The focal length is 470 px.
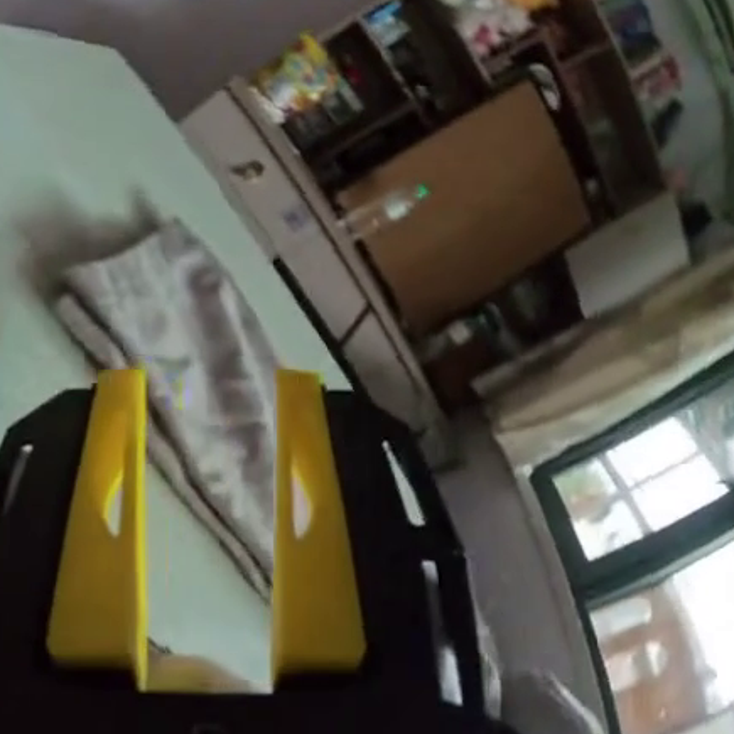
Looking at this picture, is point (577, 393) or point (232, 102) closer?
point (232, 102)

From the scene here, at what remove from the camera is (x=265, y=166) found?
1.134 m

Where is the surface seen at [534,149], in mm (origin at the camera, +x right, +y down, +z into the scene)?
(563, -673, 1419)

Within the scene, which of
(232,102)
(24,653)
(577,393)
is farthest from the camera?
(577,393)

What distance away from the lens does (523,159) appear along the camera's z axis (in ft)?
4.690

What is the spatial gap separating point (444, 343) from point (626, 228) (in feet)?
2.554

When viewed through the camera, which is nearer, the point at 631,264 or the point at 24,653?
the point at 24,653

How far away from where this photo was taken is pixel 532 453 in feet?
4.885

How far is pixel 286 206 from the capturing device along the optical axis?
1201 millimetres

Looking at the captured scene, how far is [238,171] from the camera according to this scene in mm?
1131

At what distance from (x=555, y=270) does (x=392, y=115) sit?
2.513 ft

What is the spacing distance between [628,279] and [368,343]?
38.58 inches

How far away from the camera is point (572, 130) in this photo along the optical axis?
57.22 inches

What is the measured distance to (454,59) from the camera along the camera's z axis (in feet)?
4.499

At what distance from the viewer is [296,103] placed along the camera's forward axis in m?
1.290

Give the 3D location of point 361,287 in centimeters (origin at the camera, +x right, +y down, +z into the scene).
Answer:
(-1.0, -22.5, 135.7)

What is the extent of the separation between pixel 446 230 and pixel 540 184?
1.194ft

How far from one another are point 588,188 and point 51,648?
1810 mm

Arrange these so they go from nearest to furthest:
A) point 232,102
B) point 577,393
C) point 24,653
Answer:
point 24,653 → point 232,102 → point 577,393

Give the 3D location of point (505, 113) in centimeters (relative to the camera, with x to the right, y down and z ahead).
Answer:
(46.6, -76.3, 136.0)

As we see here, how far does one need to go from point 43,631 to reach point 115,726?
0.069 feet

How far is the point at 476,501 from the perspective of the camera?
1540mm

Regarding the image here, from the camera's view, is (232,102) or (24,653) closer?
(24,653)
